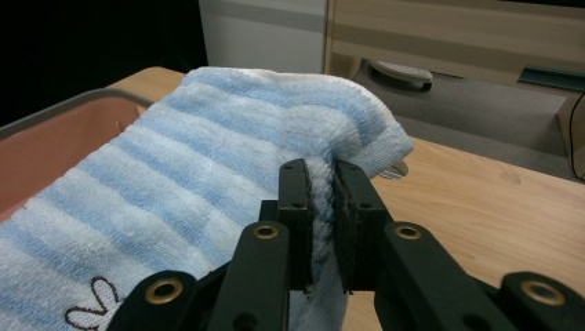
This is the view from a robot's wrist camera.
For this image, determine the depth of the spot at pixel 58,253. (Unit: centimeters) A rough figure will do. About 10 centimeters from the camera.
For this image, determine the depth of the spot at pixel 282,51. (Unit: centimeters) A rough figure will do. About 151 centimeters from the camera.
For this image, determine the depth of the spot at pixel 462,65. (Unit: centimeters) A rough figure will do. About 121 centimeters from the camera.
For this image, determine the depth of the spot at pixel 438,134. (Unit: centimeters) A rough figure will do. About 146 centimeters from the camera.
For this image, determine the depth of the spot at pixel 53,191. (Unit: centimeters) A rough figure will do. About 12 centimeters from the camera.
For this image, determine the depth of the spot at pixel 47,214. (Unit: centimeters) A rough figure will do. About 11 centimeters from the camera.
